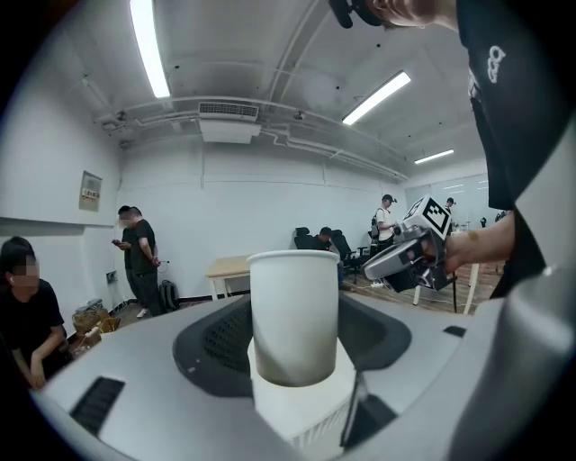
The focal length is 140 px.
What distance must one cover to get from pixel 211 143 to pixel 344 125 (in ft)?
8.23

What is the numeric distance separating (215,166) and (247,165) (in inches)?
24.32

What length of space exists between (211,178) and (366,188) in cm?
408.0

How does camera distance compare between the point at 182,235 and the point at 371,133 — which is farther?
the point at 371,133

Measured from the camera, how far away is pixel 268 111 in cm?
205.7

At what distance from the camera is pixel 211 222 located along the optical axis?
2.19 m

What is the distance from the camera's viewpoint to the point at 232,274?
139.4 centimetres

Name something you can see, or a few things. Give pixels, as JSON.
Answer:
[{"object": "cup", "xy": [294, 311]}]

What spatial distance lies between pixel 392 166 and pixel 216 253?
5.88 m

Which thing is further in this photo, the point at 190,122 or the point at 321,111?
the point at 321,111

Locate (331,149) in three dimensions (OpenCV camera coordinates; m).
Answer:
(0.828, -1.657, 2.509)

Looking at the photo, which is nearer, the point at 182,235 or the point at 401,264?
the point at 401,264

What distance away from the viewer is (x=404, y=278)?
191 mm

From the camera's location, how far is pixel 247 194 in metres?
2.45

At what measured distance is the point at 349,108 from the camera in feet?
7.15

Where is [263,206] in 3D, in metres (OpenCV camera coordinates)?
(-0.543, -0.453, 2.561)

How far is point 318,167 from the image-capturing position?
121.04 inches

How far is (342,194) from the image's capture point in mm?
3327
